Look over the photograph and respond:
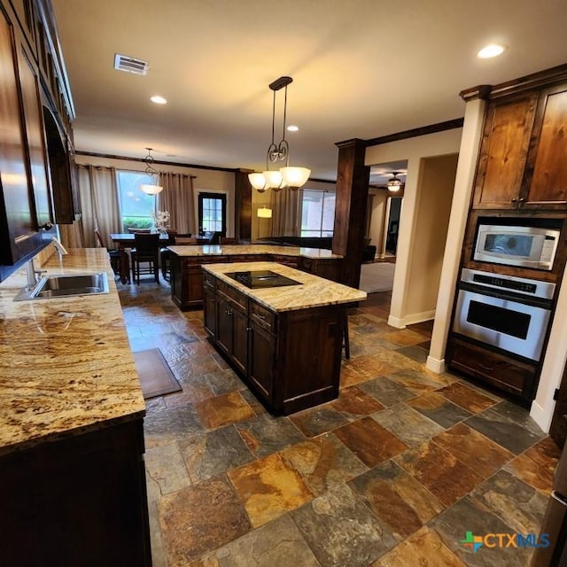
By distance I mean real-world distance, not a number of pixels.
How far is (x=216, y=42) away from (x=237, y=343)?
7.49 feet

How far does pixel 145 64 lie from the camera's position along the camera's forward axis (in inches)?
94.9

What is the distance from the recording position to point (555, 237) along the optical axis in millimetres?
2264

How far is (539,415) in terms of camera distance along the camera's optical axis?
2377mm

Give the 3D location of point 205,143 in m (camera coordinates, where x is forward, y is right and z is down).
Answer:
(5.24, -1.33, -2.37)

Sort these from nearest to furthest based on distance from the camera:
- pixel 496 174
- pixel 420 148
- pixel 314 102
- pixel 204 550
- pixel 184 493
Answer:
pixel 204 550 → pixel 184 493 → pixel 496 174 → pixel 314 102 → pixel 420 148

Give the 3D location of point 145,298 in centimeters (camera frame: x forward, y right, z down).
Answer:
(526, -235, 25)

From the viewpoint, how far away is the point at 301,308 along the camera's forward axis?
216cm

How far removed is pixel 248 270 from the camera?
328cm

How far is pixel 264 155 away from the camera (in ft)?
20.0

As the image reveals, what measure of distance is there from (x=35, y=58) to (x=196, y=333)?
2.94m

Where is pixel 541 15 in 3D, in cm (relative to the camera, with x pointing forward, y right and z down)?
(165, 139, -144)

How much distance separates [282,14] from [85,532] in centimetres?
246

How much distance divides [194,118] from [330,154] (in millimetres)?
2798

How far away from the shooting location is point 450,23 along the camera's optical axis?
69.0 inches

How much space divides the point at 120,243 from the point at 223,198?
3234mm

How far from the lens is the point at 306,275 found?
316cm

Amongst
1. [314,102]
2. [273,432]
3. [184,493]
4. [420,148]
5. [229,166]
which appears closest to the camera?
[184,493]

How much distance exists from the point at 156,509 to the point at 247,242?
6.21m

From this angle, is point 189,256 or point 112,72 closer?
point 112,72

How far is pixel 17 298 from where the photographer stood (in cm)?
191

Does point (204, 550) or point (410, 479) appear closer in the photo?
point (204, 550)

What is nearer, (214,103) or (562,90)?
(562,90)
